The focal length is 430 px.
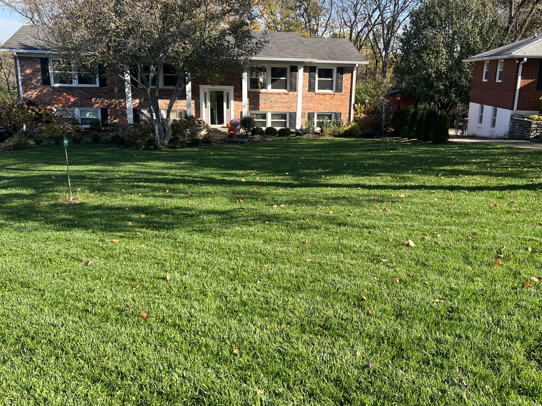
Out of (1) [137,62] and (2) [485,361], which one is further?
(1) [137,62]

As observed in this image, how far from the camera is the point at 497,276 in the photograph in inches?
172

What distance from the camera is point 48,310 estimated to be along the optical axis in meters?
3.92

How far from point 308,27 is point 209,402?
44839mm

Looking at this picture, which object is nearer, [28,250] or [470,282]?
[470,282]

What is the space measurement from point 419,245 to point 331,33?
145 feet

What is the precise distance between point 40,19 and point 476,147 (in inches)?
783

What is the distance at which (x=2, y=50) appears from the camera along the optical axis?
894 inches

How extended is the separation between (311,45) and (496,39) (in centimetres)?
1162

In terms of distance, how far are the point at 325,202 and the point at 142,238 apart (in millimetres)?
3372

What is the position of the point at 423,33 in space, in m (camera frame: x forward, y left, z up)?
(25.55, -9.18, 10.21)

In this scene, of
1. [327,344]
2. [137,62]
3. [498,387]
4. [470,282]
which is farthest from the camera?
[137,62]

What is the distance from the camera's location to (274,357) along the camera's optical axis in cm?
318

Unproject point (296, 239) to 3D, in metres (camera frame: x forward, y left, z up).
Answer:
(5.75, -0.34, -0.49)

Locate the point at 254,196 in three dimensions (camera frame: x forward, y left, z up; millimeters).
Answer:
(8448, 313, 121)

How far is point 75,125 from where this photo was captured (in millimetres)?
21032

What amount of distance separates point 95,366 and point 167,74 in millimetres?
22154

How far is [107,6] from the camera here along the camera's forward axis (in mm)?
14795

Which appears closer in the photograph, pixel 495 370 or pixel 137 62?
pixel 495 370

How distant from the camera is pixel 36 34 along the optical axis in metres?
23.1

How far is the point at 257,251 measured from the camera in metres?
5.31

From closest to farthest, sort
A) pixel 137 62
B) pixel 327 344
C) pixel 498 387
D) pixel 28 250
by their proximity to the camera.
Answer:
1. pixel 498 387
2. pixel 327 344
3. pixel 28 250
4. pixel 137 62

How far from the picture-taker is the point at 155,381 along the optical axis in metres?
2.95
